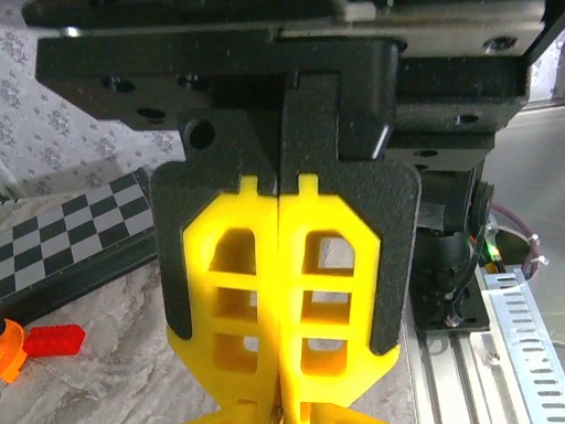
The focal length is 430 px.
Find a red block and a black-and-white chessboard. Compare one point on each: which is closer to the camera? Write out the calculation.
Red block: pixel (48, 341), depth ≈ 50.8 cm
Black-and-white chessboard: pixel (21, 273), depth ≈ 57.3 cm
Comparison: 50.8 < 57.3
Closer: red block
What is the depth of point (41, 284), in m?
0.549
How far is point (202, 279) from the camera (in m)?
0.091
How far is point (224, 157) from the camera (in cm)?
8.4
